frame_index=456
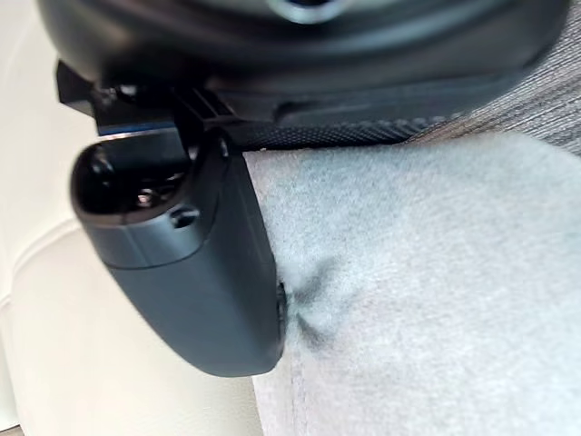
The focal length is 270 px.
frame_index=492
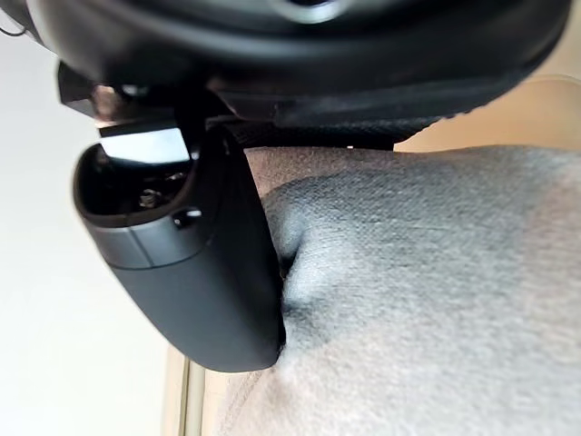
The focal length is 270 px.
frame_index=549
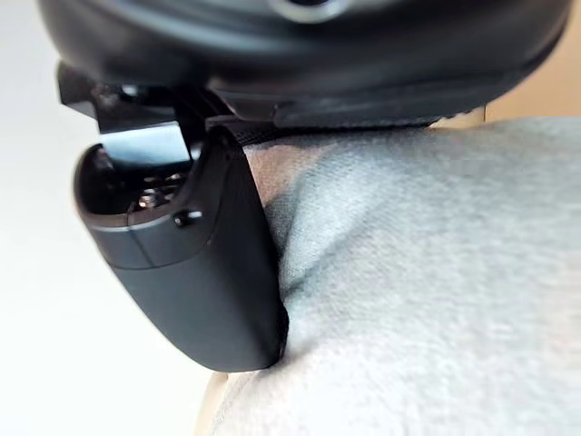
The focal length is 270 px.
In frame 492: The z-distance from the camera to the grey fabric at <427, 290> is 2.9 inches.
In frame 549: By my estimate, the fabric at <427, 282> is 2.6 inches from the camera.
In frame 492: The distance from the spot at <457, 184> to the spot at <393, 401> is 2.4 inches.
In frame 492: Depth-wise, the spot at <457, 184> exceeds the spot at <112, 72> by 1.3 inches.
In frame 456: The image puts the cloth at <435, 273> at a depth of 3.5 inches.
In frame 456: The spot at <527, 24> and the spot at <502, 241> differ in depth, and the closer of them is the spot at <527, 24>.
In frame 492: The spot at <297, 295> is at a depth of 3.1 inches.
